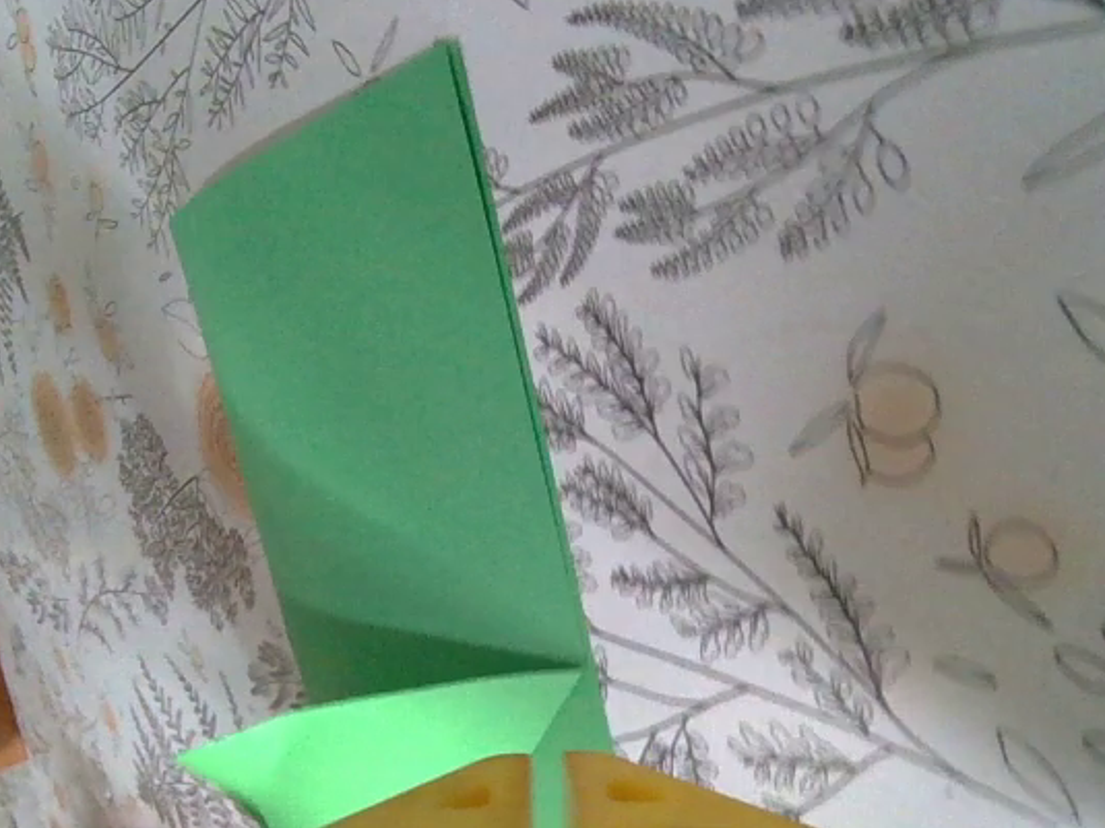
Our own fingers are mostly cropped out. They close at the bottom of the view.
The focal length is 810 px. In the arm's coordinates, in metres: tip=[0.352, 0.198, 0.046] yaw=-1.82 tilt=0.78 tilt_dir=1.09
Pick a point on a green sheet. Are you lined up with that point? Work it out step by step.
Green sheet: pixel (341, 252)
Going straight down, the gripper lands at: (712, 680)
Gap right in the picture ≈ -0.083 m
Gap up in the picture ≈ 0.061 m
Picture right, in the arm's axes = (cos(yaw), sin(yaw)) = (cos(-1.82), sin(-1.82)) = (-0.247, -0.969)
Picture up, in the arm's axes = (-sin(yaw), cos(yaw)) = (0.969, -0.247)
Move = gap right × picture right + gap up × picture up = -0.083 × (-0.247, -0.969) + 0.061 × (0.969, -0.247) = (0.080, 0.065) m
Target = tip + move = (0.352, 0.198) + (0.080, 0.065) = (0.432, 0.263) m
Distance to move = √(0.080² + 0.065²) = 0.103 m
Lined up (within 0.02 m)? 0.103 ≥ 0.02, so no
